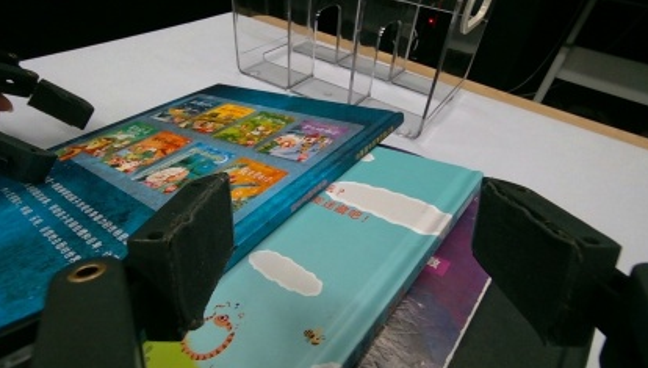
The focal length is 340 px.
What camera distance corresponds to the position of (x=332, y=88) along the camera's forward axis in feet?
1.291

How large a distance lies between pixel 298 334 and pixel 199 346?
0.114ft

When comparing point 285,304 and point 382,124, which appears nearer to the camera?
point 285,304

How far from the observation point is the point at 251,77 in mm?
408

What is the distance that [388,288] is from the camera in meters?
0.130

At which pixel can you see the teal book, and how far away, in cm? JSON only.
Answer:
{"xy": [370, 224], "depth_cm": 16.0}

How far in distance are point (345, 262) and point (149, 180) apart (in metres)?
0.132

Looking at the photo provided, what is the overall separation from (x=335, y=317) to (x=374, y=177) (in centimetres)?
9.0

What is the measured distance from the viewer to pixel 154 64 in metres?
0.415

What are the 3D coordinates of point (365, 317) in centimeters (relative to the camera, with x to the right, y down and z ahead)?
(1.5, 4.7, 12.1)

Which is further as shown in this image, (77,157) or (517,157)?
(517,157)

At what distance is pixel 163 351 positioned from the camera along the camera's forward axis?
0.386 ft

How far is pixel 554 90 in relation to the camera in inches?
68.07

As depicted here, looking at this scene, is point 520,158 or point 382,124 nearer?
point 382,124

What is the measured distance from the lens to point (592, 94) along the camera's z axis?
5.589 feet

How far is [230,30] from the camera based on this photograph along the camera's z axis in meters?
0.519

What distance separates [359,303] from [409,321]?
1.30 inches

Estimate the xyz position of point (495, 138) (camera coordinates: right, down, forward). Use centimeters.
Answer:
(17.3, -4.6, 34.2)
